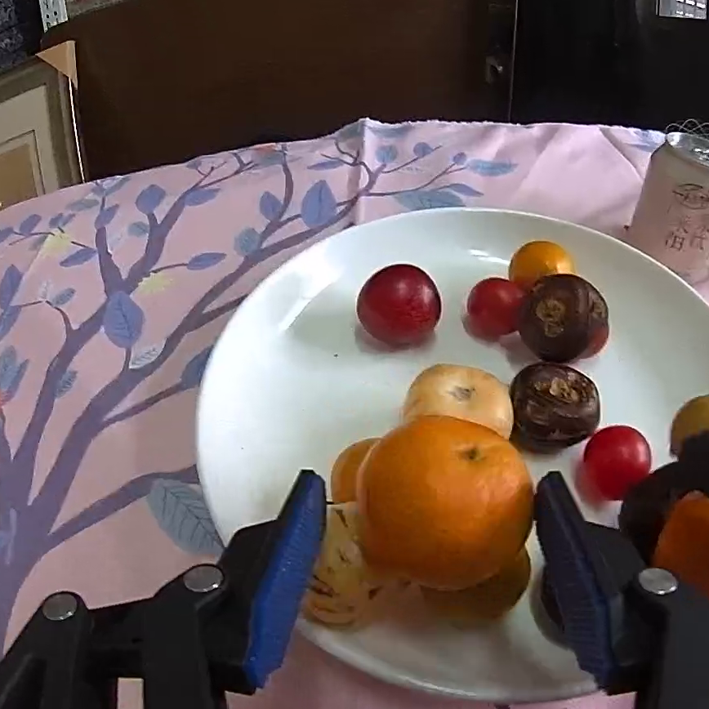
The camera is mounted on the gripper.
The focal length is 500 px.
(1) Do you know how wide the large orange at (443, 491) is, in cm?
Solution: 4.1 cm
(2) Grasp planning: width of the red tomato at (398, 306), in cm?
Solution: 3.8 cm
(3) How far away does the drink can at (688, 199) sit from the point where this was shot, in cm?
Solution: 26.3 cm
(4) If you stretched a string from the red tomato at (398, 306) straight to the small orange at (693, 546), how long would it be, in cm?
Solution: 15.9 cm
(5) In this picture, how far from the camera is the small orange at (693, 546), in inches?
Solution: 4.9 in
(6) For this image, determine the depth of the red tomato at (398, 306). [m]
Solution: 0.229 m
